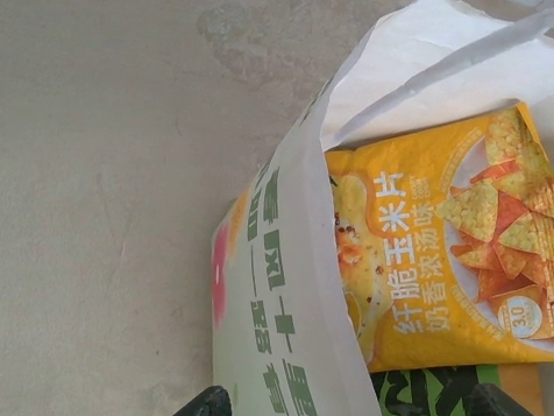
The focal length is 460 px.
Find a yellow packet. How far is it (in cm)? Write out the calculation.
Location: (456, 252)
Edge pixels: (432, 129), (476, 364)
Size in the image = √((476 − 432)² + (364 − 129)²) = 239 px
True size ≈ 12.7 cm
Depth = focal length × true size ÷ size in the image = 460 × 12.7 ÷ 239 = 24.4 cm
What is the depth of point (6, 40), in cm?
31.8
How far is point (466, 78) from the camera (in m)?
0.211
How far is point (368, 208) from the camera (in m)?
0.252
